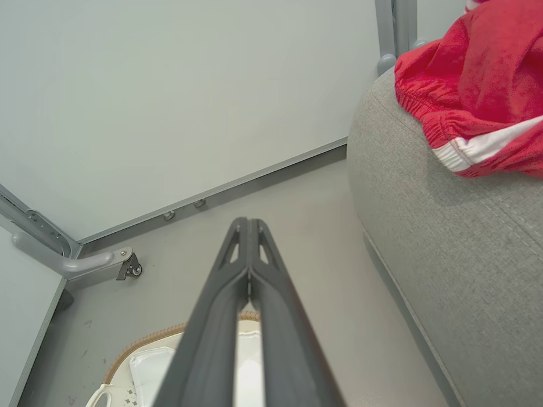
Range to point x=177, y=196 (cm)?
Roughly 76.5 centimeters.

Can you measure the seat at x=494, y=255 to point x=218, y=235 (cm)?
Roughly 61.7 centimeters.

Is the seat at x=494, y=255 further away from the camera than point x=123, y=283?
No.

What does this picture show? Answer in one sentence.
A gripper points down towards a grey floor, with a cloth garment lying on a rounded grey fabric piece of furniture to the right and white panels behind.

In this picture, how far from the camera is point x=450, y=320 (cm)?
Roughly 26.2 centimeters.

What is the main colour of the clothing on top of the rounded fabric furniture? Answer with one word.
Red

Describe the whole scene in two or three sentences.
The camera looks past a dark grey gripper at a plain grey floor, with large white panels on grey frames behind and to the left, one of them with a caster wheel. On the right is a rounded piece of furniture covered in grey fabric, with a piece of clothing on top. At the bottom, partly hidden by the gripper, is a pale item with a tan braided-looking edge.

